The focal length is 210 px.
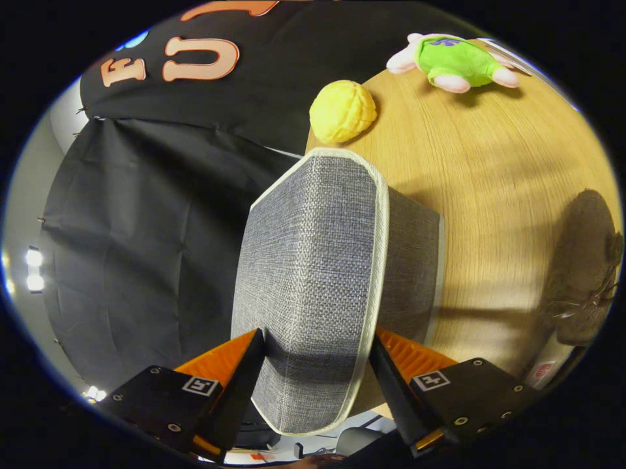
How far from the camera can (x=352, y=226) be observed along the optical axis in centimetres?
11.6

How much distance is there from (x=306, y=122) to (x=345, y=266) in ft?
3.057

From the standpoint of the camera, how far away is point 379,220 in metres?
0.117

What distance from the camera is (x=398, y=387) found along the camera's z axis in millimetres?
65

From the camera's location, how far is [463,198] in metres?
0.209

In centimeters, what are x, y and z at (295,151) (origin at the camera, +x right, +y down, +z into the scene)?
(-9.2, -49.3, 102.6)

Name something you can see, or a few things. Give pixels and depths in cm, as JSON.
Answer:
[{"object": "storage box", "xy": [314, 260], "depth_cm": 11.3}]

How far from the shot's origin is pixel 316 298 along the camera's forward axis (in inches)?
4.26

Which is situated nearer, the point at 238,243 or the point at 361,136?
the point at 361,136

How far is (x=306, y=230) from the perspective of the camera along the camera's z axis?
4.64 inches

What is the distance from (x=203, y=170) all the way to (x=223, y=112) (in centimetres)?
32.1

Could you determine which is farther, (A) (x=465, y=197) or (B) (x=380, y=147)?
(B) (x=380, y=147)

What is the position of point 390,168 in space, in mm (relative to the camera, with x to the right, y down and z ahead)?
(130, -129, 328)

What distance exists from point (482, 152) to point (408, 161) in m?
0.128

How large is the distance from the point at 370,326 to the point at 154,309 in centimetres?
97.8

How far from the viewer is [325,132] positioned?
1.298ft

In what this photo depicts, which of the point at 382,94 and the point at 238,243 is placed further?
the point at 238,243

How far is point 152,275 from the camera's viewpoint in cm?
70.7
